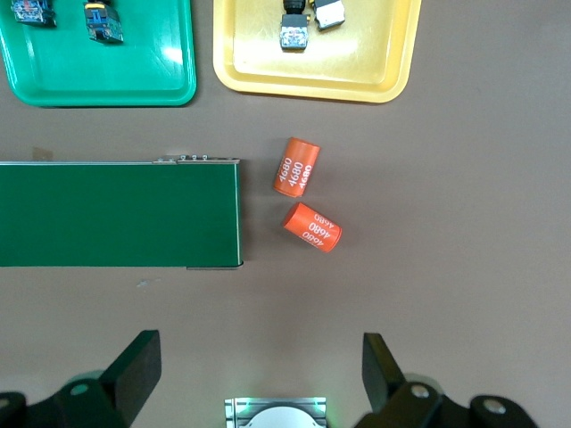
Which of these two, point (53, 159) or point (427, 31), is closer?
point (427, 31)

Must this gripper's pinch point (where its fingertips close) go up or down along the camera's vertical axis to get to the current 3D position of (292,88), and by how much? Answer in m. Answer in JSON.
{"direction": "up", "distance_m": 0.235}

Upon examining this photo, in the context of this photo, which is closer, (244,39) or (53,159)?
(244,39)

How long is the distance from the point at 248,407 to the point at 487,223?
0.557 metres

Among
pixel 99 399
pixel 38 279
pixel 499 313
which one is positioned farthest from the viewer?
pixel 499 313

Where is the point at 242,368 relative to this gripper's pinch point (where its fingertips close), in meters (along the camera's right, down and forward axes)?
(-0.075, 0.229, 0.483)

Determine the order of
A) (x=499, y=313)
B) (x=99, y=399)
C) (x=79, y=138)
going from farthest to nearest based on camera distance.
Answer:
(x=499, y=313)
(x=79, y=138)
(x=99, y=399)

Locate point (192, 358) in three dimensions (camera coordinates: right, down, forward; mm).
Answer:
(-177, 267, 638)

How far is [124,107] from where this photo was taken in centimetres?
50.0

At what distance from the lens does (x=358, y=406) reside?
680mm

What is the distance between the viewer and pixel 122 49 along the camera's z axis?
1.562 feet

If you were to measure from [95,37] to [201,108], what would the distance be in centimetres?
15.6

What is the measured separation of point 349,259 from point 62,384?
0.592m

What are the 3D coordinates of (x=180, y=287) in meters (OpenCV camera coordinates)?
(-0.184, 0.124, 0.591)

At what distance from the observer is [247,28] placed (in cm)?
47.1

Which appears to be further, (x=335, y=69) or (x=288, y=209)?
(x=288, y=209)

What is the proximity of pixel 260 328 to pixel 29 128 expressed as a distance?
48.4 centimetres

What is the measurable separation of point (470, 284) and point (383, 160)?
0.278 metres

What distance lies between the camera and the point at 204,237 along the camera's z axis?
0.491 m

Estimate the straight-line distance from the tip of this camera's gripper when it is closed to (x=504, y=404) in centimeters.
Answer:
9.9

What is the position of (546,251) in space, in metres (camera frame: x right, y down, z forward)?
(0.440, 0.060, 0.582)

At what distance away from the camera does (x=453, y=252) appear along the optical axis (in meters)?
0.580

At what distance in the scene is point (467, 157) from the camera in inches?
20.88

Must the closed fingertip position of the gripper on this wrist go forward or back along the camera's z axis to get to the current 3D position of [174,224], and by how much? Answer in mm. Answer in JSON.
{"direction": "forward", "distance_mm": 319}

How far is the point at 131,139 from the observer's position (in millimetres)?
514

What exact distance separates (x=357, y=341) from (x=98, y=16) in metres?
0.638

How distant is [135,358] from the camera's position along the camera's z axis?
0.125 metres
